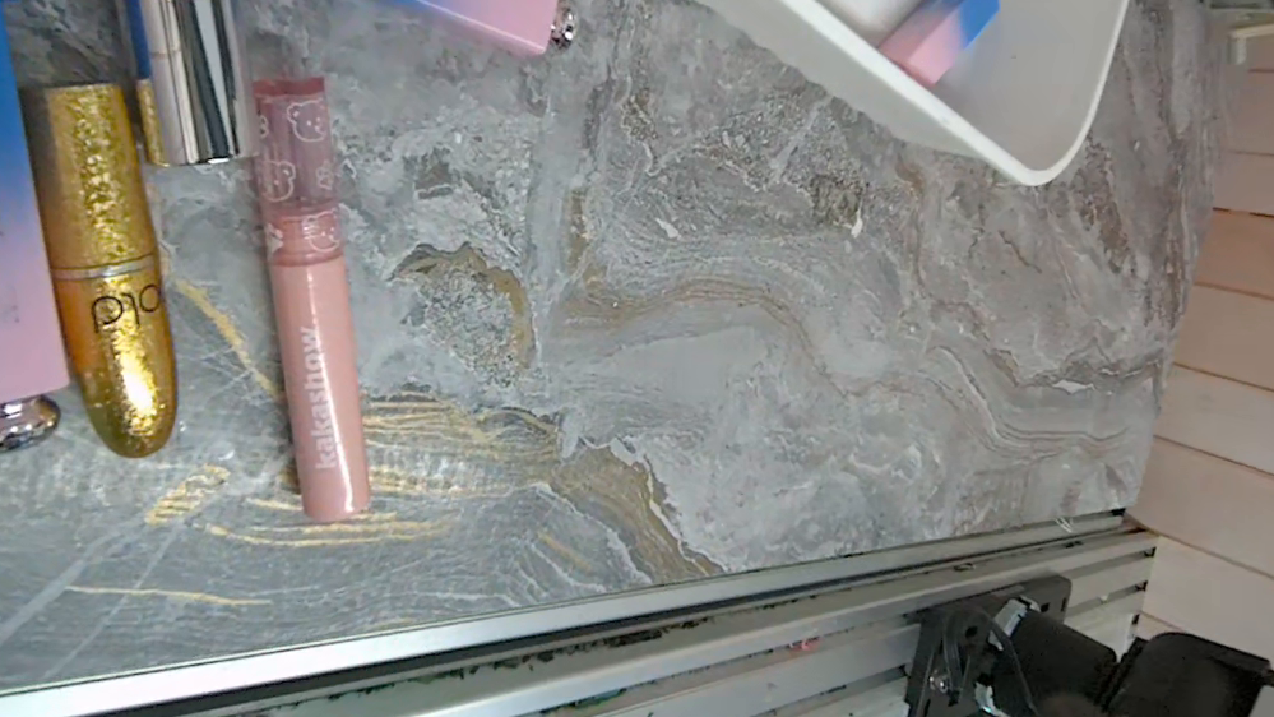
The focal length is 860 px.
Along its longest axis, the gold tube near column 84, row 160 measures 7 centimetres.
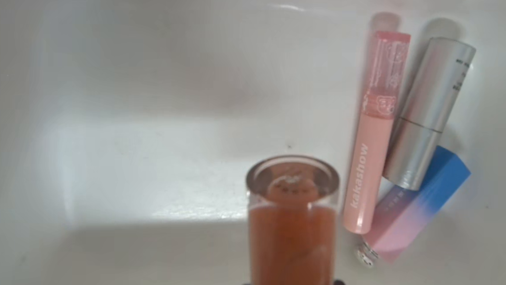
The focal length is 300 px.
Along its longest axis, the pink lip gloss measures 10 centimetres.
